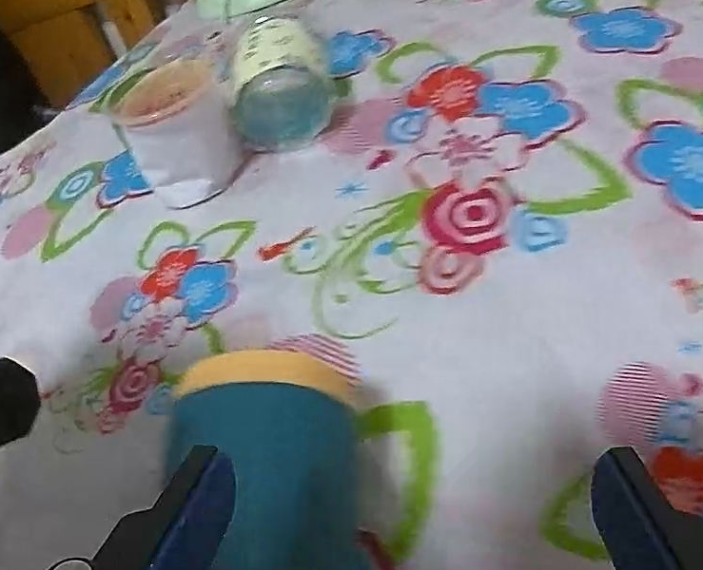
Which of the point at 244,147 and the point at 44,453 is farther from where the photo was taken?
the point at 244,147

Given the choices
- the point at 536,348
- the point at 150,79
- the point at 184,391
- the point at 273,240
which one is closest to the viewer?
the point at 184,391

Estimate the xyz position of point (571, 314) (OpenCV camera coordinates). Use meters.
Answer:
(0.089, 0.012, 0.227)

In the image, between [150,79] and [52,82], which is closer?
[150,79]

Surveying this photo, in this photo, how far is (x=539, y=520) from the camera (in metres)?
0.177

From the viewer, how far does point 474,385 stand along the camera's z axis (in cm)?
21.9

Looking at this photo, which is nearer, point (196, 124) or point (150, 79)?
point (196, 124)

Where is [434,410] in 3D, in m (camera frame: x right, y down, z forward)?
(0.031, 0.048, 0.217)

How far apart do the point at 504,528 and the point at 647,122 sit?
243mm

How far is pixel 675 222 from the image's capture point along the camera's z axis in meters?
0.243

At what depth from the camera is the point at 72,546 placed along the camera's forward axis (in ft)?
0.705

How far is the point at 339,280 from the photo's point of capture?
27.5cm

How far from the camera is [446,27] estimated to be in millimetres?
435

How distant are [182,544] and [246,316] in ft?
0.631

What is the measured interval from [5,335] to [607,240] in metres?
0.351

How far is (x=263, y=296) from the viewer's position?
0.927 ft

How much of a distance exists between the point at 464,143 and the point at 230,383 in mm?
205

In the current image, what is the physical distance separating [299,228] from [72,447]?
0.532 feet

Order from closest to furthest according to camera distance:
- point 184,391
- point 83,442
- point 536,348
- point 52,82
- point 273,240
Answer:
point 184,391 < point 536,348 < point 83,442 < point 273,240 < point 52,82

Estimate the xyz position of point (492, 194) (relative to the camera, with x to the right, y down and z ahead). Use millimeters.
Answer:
(70, -46, 287)

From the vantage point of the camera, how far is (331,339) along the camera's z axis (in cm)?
25.4

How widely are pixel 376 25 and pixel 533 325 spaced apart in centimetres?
34.5

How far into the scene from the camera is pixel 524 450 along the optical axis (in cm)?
19.5
